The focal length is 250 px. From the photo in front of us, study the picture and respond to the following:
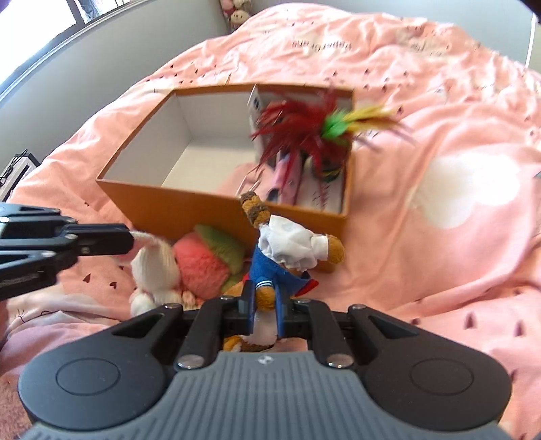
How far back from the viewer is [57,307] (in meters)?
0.193

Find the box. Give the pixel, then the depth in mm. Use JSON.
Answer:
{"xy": [176, 206], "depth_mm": 253}

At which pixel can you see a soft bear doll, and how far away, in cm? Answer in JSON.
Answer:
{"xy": [287, 250], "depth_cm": 13.4}

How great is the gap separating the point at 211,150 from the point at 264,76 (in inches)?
10.04

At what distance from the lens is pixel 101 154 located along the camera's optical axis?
1.172 ft

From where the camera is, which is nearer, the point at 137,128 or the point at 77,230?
the point at 77,230

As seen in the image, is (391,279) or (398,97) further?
(398,97)

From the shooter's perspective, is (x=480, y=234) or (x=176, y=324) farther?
(x=480, y=234)

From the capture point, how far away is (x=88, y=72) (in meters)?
1.005

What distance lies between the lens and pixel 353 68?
0.481 m

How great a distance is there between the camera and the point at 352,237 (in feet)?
0.942

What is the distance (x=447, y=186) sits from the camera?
0.219m

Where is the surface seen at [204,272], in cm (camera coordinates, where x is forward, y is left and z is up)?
(25.5, 6.5, -4.7)

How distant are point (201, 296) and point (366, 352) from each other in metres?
0.218

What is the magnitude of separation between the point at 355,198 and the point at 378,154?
90 millimetres

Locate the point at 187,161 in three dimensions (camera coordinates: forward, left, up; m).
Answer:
(0.420, 0.140, 0.116)

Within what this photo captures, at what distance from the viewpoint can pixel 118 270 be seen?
289 millimetres

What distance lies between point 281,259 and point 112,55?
1.747m

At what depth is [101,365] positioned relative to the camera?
0.046 m
